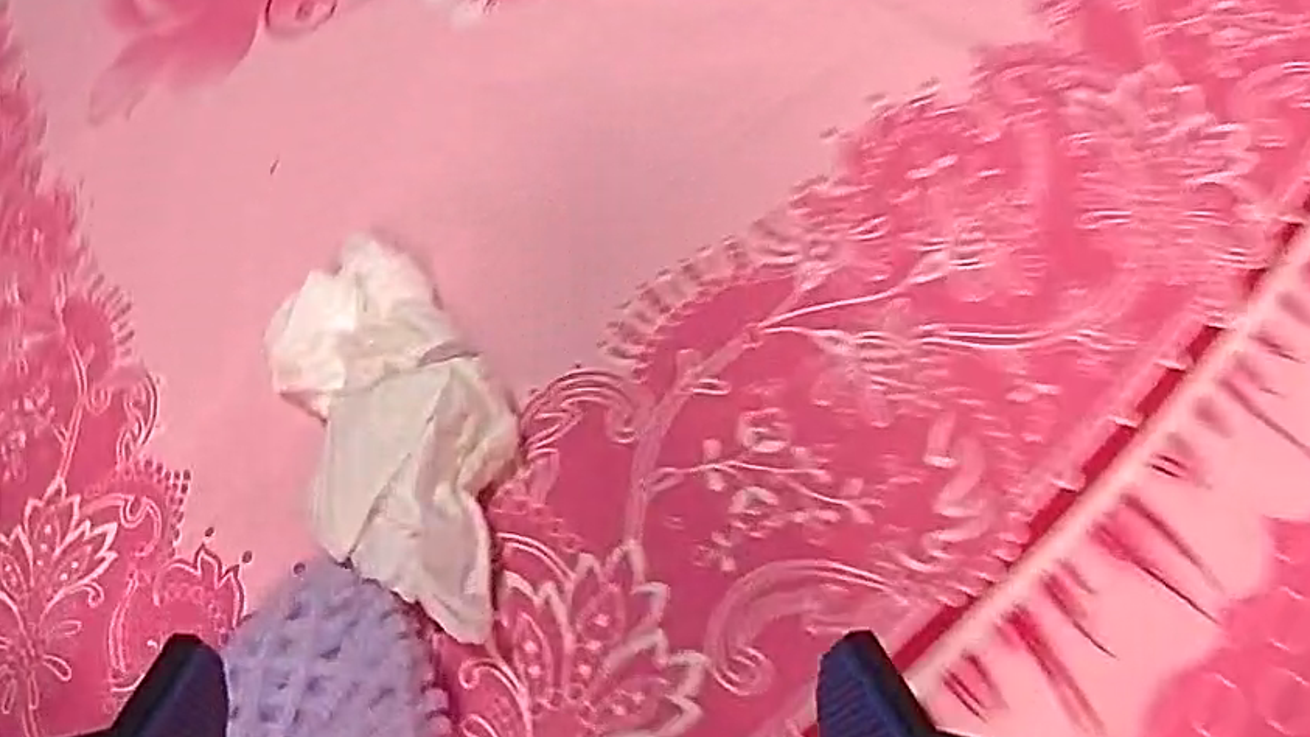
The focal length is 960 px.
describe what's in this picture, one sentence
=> A crumpled white tissue-like item lies on a pink patterned cloth next to a purple textured object, with two dark gripper tips at the bottom edge.
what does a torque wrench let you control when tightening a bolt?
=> how much torque is applied
Does the tissue at pixel <397, 408> have a width larger than 7.4 centimetres?
=> No
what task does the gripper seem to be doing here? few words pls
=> picking up a crumpled tissue
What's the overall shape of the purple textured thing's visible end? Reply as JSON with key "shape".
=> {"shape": "rounded"}
